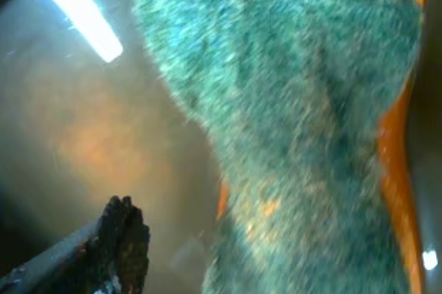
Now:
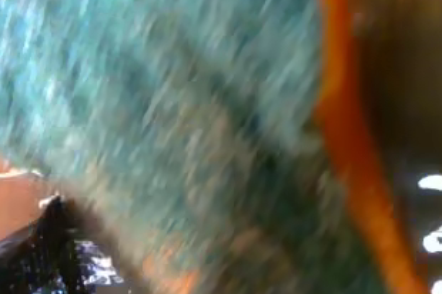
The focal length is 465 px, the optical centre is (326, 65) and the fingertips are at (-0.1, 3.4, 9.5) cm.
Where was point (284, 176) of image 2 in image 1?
[350, 150]
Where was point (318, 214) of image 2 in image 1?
[363, 182]
